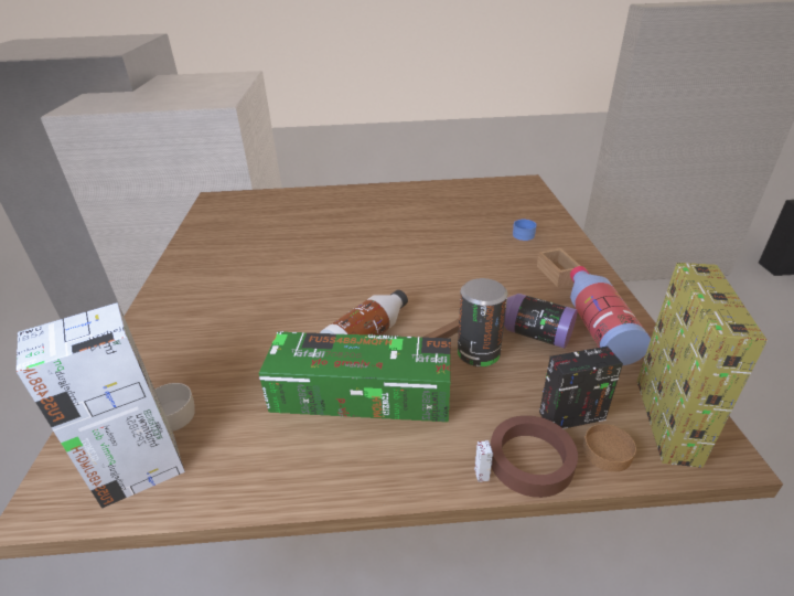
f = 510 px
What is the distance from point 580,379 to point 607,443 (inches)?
3.8
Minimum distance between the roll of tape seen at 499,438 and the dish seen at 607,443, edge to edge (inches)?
0.7
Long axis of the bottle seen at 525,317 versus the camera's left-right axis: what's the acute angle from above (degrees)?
31
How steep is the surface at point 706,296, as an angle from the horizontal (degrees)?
0
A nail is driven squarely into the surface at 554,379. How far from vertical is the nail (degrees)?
90
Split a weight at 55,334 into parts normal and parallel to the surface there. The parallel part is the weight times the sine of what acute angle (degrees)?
0
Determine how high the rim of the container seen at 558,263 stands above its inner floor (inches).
1.1
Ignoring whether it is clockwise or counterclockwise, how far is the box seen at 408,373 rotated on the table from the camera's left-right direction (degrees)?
5
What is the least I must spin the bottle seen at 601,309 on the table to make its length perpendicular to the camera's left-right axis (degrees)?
2
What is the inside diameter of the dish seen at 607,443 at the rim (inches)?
2.2
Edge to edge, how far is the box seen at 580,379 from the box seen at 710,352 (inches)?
2.2
